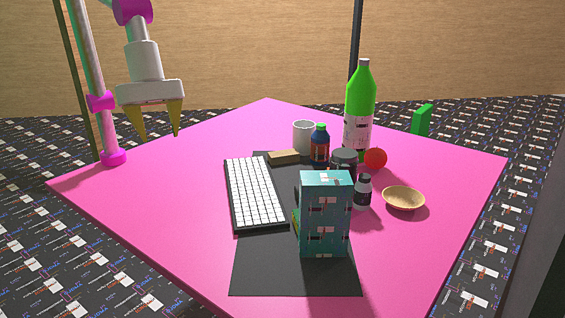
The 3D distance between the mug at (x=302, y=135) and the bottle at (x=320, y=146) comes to 8.5 cm.
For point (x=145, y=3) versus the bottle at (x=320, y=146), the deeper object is the bottle at (x=320, y=146).
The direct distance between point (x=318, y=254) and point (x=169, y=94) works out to 45.4 cm.
